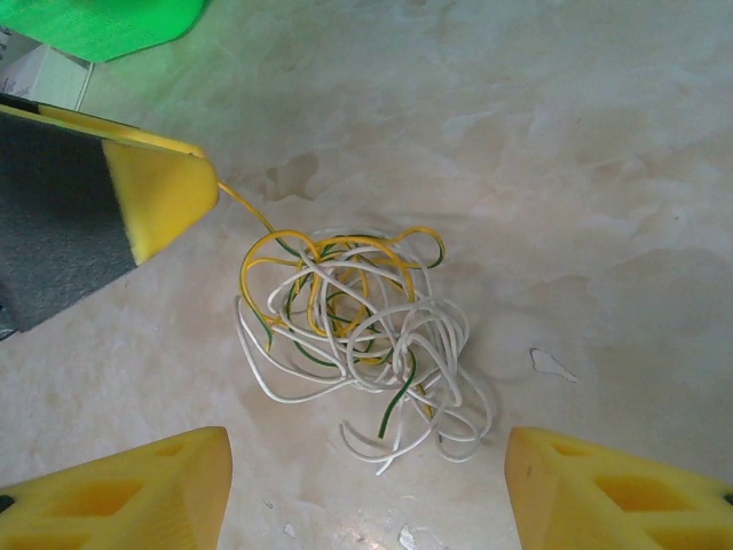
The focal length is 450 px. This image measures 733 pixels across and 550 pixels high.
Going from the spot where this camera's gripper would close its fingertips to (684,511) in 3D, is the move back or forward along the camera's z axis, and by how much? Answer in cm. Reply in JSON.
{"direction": "back", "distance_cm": 3.3}

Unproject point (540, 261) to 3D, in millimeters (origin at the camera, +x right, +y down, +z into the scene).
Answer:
(60, -6, 155)

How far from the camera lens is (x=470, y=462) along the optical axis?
0.496 feet

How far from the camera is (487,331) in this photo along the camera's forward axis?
0.523 feet

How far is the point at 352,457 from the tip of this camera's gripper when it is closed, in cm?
9.1

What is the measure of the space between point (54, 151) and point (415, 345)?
0.128 meters

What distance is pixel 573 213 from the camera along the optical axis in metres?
0.153

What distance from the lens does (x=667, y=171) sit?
0.460ft

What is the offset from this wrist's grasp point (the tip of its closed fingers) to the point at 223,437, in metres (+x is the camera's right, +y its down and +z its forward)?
(-0.029, -0.004, -0.004)

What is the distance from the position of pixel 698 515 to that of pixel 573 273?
9.8cm

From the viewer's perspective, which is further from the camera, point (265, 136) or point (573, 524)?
point (265, 136)

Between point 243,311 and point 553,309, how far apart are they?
154 mm

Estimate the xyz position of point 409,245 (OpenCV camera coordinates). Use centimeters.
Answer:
(1.8, -1.4, 18.7)

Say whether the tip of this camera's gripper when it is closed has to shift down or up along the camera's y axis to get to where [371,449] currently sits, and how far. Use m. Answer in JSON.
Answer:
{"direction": "down", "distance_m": 0.030}

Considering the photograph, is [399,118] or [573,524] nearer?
[573,524]

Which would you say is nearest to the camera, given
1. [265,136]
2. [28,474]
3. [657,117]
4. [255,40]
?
[657,117]

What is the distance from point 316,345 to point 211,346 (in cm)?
7.5

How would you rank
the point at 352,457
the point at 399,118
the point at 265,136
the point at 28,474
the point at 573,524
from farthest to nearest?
the point at 28,474, the point at 265,136, the point at 399,118, the point at 352,457, the point at 573,524

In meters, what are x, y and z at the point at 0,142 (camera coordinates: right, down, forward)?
(-0.085, -0.032, 0.103)

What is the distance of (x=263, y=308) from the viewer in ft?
0.745

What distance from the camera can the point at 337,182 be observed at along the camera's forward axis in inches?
8.71

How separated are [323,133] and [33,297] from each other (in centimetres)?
15.7

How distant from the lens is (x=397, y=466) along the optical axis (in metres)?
0.165

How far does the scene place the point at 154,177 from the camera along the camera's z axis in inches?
4.96

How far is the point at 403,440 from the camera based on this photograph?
0.167 metres

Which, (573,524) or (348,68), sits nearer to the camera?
(573,524)

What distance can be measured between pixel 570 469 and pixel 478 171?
0.130 metres
